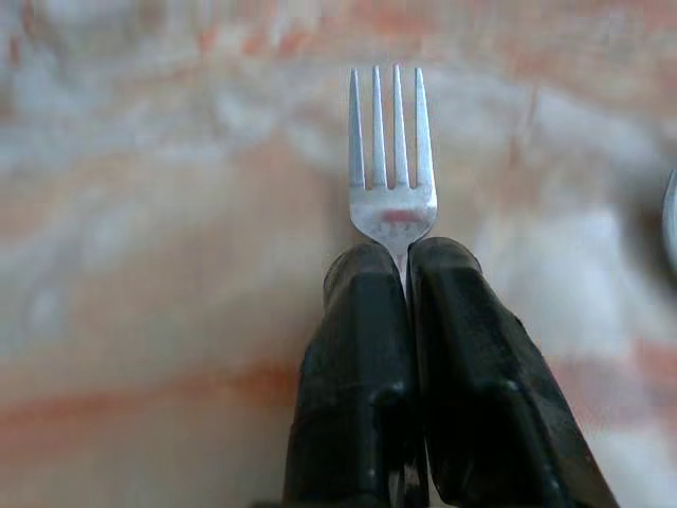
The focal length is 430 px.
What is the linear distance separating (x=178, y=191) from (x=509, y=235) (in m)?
0.10

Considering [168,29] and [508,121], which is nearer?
[508,121]

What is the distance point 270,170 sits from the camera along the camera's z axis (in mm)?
142

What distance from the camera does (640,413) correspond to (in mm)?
93

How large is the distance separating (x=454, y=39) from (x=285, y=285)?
5.40 inches

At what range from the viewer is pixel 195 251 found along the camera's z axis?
0.412ft

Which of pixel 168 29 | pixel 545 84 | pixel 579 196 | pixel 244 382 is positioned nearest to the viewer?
pixel 244 382

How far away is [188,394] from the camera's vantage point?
0.10 m

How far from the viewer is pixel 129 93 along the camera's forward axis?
175 mm

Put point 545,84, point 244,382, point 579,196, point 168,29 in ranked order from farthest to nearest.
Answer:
point 168,29 → point 545,84 → point 579,196 → point 244,382

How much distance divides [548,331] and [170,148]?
0.442ft

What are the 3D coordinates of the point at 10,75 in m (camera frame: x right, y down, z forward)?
(-0.146, -0.077, 0.188)

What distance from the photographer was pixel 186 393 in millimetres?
102

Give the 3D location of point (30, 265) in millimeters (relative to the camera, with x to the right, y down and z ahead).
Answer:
(-92, 5, 126)

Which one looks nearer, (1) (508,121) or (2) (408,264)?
(2) (408,264)

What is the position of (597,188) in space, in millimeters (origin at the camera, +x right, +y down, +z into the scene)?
(79, -18, 130)

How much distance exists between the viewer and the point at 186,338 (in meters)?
0.11

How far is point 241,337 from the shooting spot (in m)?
0.11

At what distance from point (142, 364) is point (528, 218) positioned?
11.2 cm

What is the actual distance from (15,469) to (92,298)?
42mm

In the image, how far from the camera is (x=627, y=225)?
12.1 cm

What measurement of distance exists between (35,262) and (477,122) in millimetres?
148
